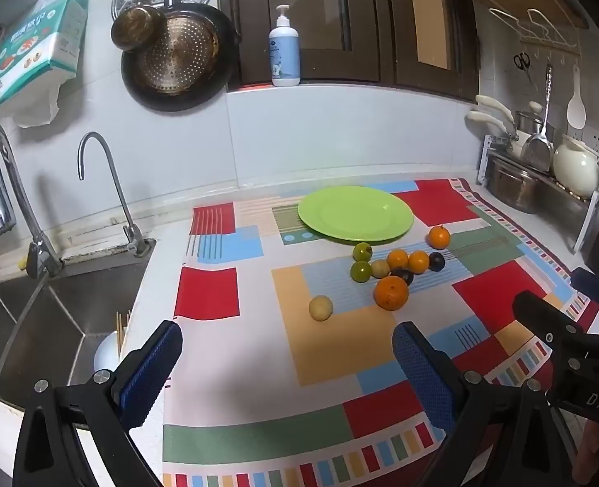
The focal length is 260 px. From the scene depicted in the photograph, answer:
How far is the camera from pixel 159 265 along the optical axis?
0.381 metres

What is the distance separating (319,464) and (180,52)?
1.896 ft

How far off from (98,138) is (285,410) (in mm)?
454

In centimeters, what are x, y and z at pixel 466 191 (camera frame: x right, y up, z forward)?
(46.8, 14.8, 59.0)

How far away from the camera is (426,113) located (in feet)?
1.711

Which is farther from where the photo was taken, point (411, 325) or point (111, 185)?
point (111, 185)

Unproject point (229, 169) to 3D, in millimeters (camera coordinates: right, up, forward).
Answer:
(-145, 154, 501)

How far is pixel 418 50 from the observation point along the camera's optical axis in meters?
0.485

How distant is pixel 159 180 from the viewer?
0.470 m

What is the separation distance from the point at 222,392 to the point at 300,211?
1.104ft

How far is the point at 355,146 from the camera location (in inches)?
21.16

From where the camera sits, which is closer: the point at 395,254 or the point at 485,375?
the point at 485,375

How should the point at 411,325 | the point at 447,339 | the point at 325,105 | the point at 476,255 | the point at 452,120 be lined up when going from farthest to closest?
the point at 452,120 > the point at 325,105 > the point at 476,255 > the point at 447,339 > the point at 411,325

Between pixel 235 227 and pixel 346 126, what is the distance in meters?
0.321

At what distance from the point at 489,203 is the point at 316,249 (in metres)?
0.523

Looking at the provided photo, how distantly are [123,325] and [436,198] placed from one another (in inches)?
30.84

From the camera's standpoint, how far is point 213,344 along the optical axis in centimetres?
25.5

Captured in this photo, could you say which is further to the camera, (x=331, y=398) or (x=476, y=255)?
(x=476, y=255)

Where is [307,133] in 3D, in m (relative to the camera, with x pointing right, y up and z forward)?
(0.019, 0.230, 0.498)

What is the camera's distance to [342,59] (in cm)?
47.4

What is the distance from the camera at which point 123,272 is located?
40.6 centimetres

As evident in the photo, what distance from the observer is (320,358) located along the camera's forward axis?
0.792 feet

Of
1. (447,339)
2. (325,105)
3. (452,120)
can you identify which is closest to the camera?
(447,339)
